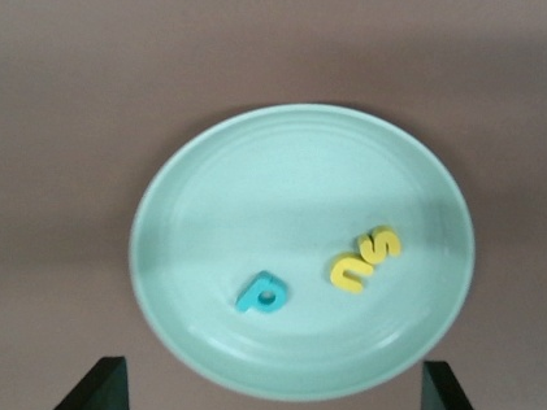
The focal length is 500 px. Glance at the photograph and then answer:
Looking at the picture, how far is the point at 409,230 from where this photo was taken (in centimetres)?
30.4

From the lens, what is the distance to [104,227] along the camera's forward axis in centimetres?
31.6

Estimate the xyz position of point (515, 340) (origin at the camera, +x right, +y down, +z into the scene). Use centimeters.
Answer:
(17.0, 9.6, 34.3)

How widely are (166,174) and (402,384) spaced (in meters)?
0.227

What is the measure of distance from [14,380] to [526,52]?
1.296ft

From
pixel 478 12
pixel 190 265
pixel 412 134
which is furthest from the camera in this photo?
pixel 190 265

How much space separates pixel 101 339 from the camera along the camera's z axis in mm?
352

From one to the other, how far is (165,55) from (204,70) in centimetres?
2.2

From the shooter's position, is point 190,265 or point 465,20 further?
point 190,265

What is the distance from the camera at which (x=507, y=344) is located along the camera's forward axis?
1.128 ft

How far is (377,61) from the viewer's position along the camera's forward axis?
0.269 metres

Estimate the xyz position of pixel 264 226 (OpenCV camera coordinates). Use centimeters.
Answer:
(-0.5, 1.3, 30.9)

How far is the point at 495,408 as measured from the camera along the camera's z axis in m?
0.369

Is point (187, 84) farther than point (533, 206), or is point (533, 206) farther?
point (533, 206)

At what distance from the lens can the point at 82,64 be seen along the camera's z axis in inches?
10.84

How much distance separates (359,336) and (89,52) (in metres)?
0.239

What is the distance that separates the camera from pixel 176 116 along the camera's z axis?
0.936 ft

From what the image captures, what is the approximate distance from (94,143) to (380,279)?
192 millimetres

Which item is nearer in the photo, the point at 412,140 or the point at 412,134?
the point at 412,140

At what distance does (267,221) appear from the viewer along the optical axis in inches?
12.11

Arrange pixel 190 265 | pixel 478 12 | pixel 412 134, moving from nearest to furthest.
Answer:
pixel 478 12 → pixel 412 134 → pixel 190 265

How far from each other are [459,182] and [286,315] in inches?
5.54

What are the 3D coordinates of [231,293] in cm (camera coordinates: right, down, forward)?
(-2.6, 5.7, 32.9)
